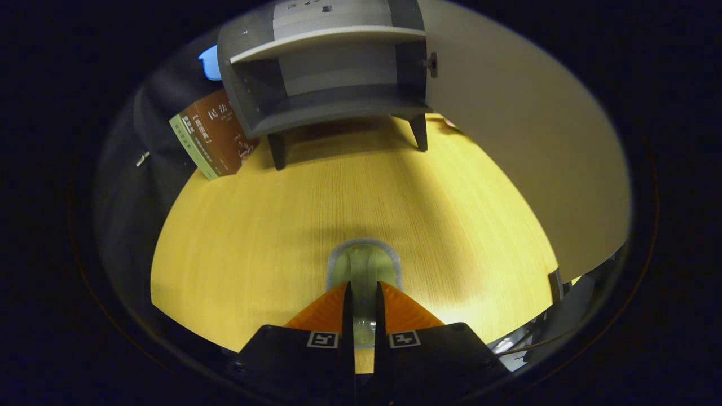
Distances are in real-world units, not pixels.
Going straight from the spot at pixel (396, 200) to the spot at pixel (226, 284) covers 32.5 centimeters.
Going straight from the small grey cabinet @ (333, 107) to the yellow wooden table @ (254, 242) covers 30.1 centimeters.
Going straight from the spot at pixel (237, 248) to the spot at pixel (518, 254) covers 45.2 centimeters.
